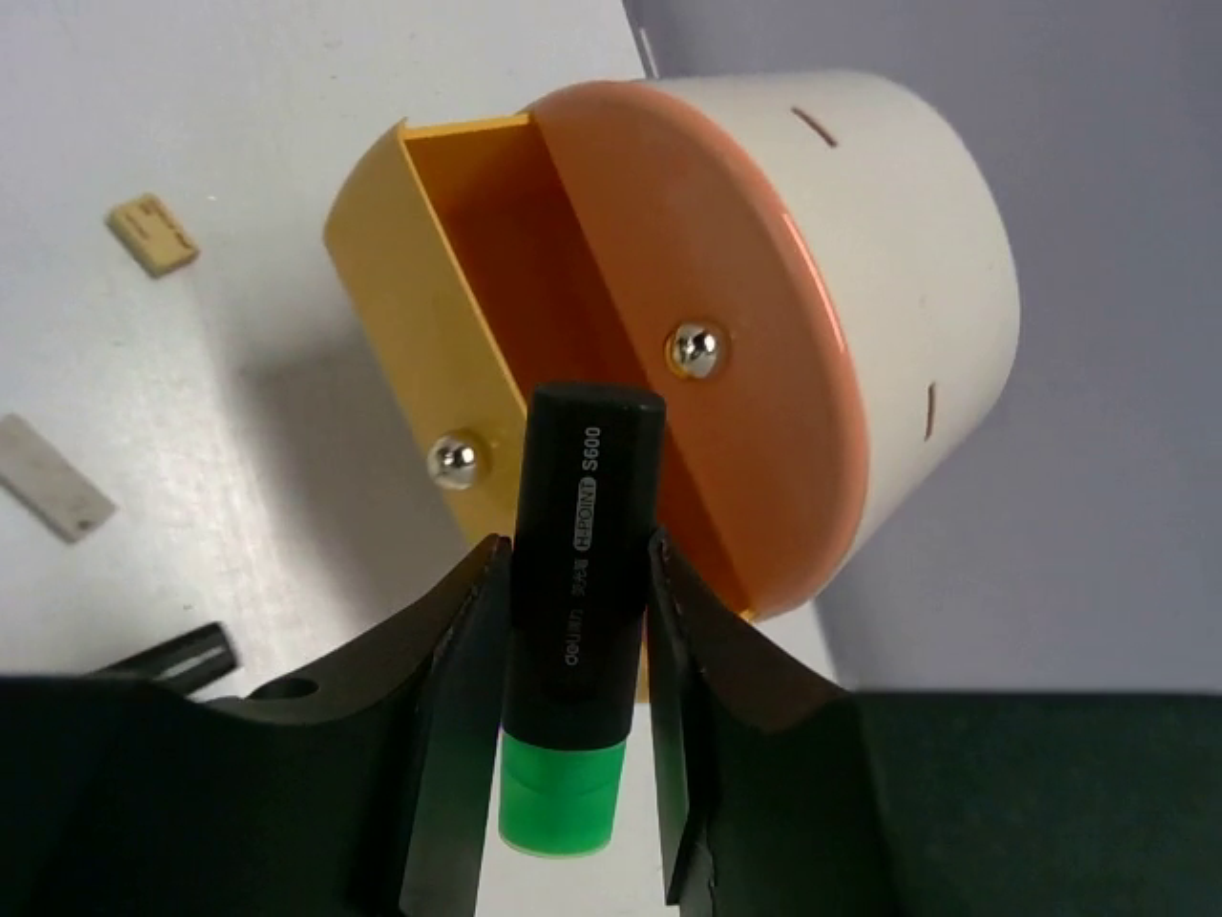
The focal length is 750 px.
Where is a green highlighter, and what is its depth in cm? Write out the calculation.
Location: (587, 497)
Opposite edges: (549, 854), (600, 387)
Apparent size = sqrt((600 - 549)^2 + (854 - 387)^2) = 470 px
True size: about 9.1 cm
Distance from the camera = focal length * true size / apparent size = 750 * 9.1 / 470 = 14.5 cm
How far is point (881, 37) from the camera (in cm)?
48.8
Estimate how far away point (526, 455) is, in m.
0.138
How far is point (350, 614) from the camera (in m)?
0.376
